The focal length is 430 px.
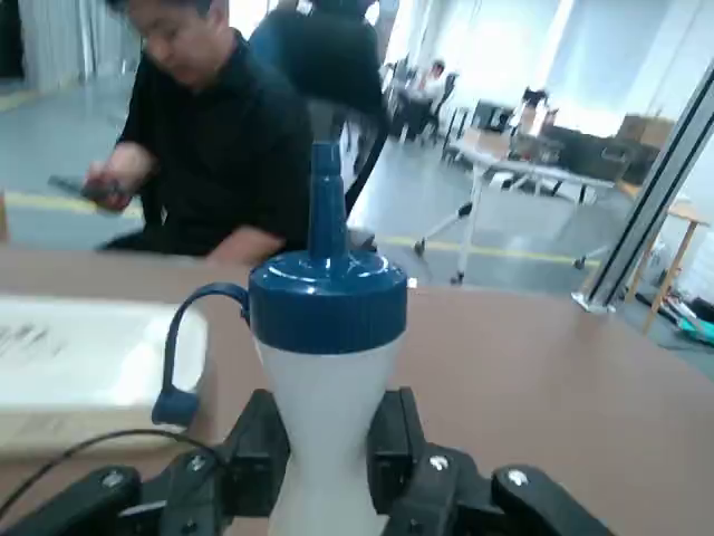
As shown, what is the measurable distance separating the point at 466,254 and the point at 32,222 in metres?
2.292

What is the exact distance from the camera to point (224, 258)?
0.885 metres

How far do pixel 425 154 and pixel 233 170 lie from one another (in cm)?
535.7

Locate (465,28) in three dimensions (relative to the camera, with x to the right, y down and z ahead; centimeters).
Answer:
(129.5, -300.3, 526.9)

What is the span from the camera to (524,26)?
4957 millimetres

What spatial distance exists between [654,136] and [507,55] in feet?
10.499

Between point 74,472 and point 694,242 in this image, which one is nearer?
point 74,472

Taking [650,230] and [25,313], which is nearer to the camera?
[25,313]

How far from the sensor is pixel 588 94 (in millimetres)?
4478

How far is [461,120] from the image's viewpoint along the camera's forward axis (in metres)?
5.502

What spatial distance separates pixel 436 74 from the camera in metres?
5.299

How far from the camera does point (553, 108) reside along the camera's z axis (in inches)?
183.85

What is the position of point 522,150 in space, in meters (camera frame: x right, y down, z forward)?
(0.899, -0.679, 2.384)

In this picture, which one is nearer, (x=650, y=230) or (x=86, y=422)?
(x=86, y=422)

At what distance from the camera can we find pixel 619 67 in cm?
417.7

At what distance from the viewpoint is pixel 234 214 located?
2.986 ft

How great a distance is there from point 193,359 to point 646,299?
3357 mm
